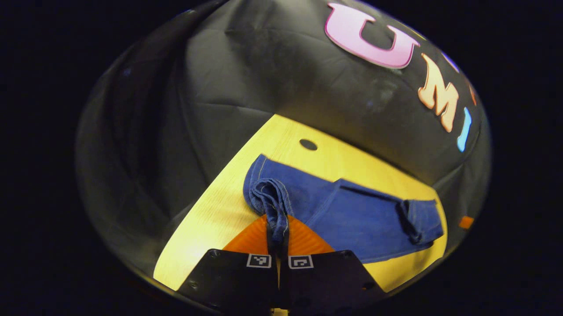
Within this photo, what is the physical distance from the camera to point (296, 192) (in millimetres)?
215

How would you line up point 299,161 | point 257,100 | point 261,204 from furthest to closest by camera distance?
point 257,100 > point 299,161 > point 261,204

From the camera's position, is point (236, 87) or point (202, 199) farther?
point (236, 87)

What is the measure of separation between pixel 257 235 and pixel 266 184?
9.4 cm

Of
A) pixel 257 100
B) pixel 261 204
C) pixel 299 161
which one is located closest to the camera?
pixel 261 204

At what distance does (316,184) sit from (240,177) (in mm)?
134

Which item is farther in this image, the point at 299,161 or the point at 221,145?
the point at 221,145

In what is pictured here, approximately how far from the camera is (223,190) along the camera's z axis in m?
0.200

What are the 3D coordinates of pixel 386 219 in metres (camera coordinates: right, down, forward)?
(0.226, 0.143, 0.214)

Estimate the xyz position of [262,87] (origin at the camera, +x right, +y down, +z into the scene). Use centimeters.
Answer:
(-6.2, -27.4, 39.6)

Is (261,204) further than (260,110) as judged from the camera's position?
No

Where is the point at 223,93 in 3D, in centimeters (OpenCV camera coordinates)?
(-20.2, -27.0, 41.0)

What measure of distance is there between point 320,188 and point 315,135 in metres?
0.261

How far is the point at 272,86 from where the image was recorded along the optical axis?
390mm

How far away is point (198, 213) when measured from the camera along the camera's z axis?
15.7 centimetres

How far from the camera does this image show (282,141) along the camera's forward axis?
36.3 centimetres

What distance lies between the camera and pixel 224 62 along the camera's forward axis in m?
0.323

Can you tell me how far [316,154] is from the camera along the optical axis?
0.355m

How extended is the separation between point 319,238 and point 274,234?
0.122ft

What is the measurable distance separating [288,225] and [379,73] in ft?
1.542

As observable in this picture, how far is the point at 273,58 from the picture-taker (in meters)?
0.313

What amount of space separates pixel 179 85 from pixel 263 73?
0.309 meters

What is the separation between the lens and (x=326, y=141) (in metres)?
0.435
